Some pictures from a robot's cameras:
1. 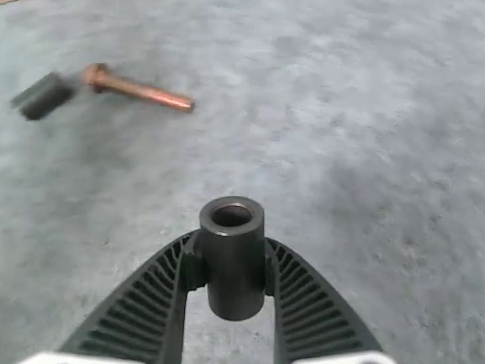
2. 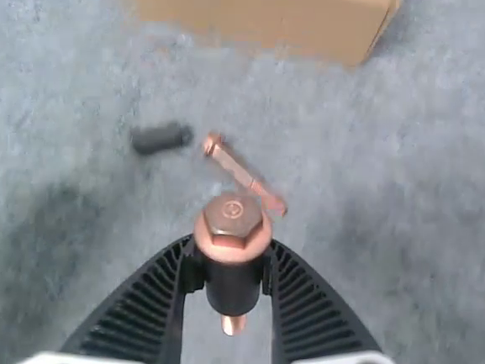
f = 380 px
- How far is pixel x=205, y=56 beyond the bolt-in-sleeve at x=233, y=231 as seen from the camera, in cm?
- 19.4cm
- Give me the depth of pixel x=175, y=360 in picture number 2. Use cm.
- 8.9cm
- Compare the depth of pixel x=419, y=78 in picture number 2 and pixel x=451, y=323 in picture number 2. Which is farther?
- pixel x=419, y=78 in picture number 2
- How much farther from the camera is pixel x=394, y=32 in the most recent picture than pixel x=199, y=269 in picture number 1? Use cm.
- 18.9cm
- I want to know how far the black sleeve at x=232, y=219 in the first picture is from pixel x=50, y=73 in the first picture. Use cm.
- 20.1cm
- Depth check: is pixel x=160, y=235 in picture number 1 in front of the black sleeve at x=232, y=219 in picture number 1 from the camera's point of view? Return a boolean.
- false
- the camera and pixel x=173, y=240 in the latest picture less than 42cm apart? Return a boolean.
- true
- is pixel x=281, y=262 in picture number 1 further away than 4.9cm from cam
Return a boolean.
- true
